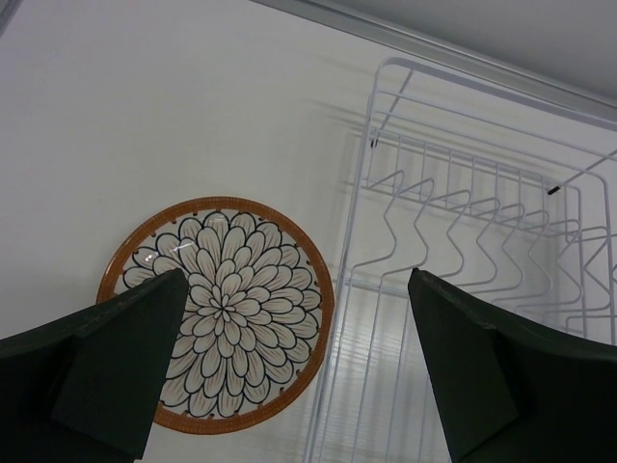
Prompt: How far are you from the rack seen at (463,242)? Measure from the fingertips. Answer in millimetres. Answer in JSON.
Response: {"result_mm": 334}

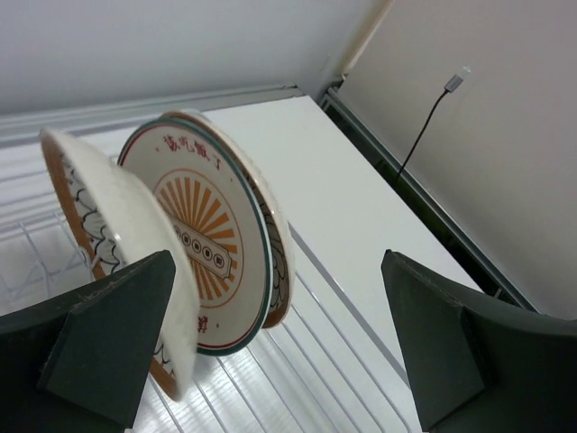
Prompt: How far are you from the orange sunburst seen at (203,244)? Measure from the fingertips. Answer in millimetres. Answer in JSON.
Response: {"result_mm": 150}

